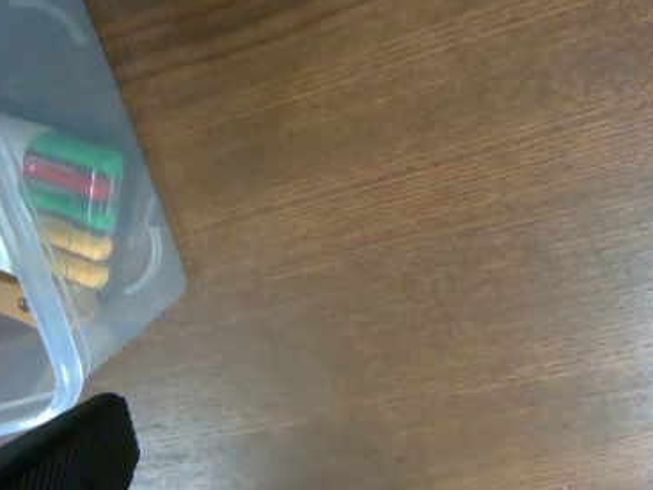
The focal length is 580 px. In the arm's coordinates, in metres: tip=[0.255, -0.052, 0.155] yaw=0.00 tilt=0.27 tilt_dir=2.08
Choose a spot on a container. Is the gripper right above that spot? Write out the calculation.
Container: pixel (29, 231)
Where the gripper would land: (454, 220)
Offset right in the image ~ -0.128 m
Offset up in the image ~ 0.012 m
Image right, in the arm's axes = (cos(yaw), sin(yaw)) = (cos(0.00), sin(0.00)) = (1.000, 0.000)
Image up, in the arm's axes = (-sin(yaw), cos(yaw)) = (0.000, 1.000)
Move = offset right * image right + offset up * image up = -0.128 * (1.000, 0.000) + 0.012 * (0.000, 1.000) = (-0.128, 0.012) m
Target = tip + move = (0.255, -0.052) + (-0.128, 0.012) = (0.127, -0.040) m
Distance to move = sqrt((-0.128)**2 + 0.012**2) = 0.129 m
Lined up (within 0.02 m)? 0.129 >= 0.02, so no
